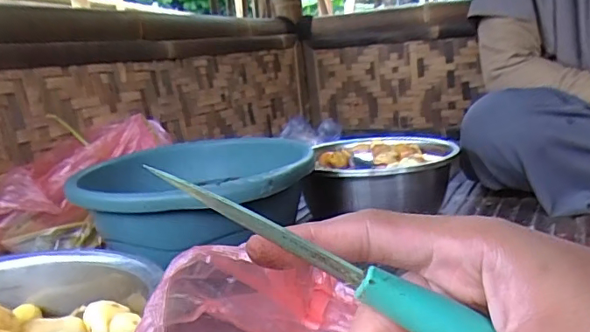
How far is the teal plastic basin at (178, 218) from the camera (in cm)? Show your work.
Opposite edges: (95, 227), (314, 156)
Actual size ≈ 34.5 cm
Size in the image = √((314 - 95)² + (227 - 156)²) = 230 px
Focal length ≈ 510 px
Depth = focal length × actual size / size in the image = 510 × 34.5 / 230 = 76.5 cm
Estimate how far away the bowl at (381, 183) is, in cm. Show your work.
Opposite edges: (303, 180), (450, 173)
Actual size ≈ 26.0 cm
Size in the image = √((450 - 303)² + (180 - 173)²) = 147 px
Depth = focal length × actual size / size in the image = 510 × 26.0 / 147 = 90.2 cm
